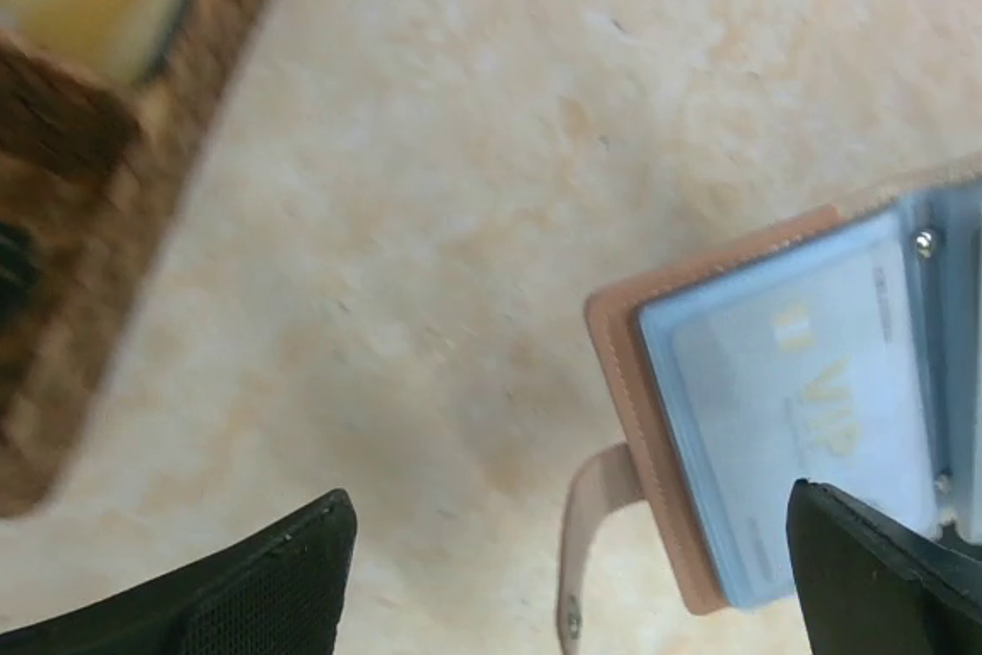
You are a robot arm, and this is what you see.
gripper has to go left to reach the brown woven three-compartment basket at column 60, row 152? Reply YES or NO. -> YES
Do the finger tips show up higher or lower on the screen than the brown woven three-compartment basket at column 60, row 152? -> The finger tips are lower in the picture.
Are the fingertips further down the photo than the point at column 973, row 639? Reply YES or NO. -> NO.
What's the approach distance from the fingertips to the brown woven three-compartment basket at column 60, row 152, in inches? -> Along the gripper's pointing direction, the brown woven three-compartment basket at column 60, row 152 lies ahead of the fingertips by 4.6 in.
